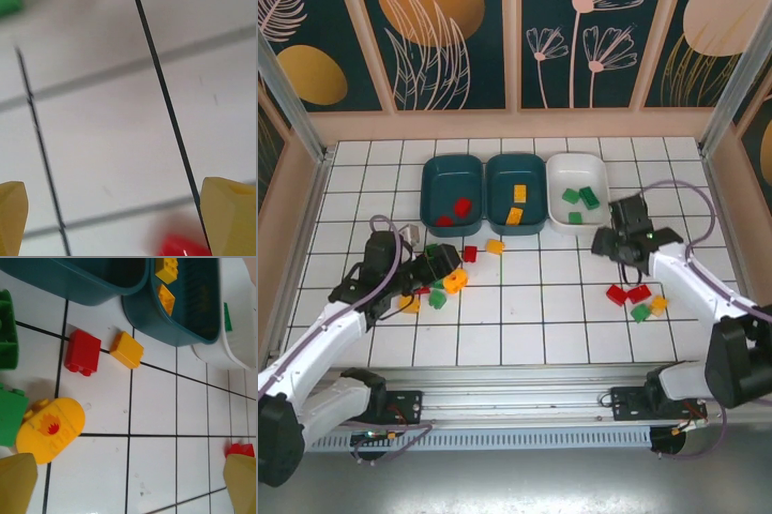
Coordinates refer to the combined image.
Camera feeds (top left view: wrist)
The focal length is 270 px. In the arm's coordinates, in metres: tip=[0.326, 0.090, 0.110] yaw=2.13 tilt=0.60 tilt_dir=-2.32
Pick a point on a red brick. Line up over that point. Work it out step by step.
Red brick: pixel (182, 246)
Going straight down, the gripper lands at: (137, 158)
Gap right in the image ≈ 0.029 m
Gap up in the image ≈ -0.059 m
Image right, in the arm's axes = (cos(yaw), sin(yaw)) = (cos(2.13), sin(2.13)) = (-0.531, 0.848)
Image up, in the arm's axes = (-sin(yaw), cos(yaw)) = (-0.848, -0.531)
Move = gap right * image right + gap up * image up = 0.029 * (-0.531, 0.848) + (-0.059) * (-0.848, -0.531) = (0.035, 0.056) m
Goal = tip + move = (0.326, 0.090) + (0.035, 0.056) = (0.361, 0.146) m
Length of the move = sqrt(0.035^2 + 0.056^2) = 0.066 m
Lined up already (within 0.02 m)? 0.066 >= 0.02, so no
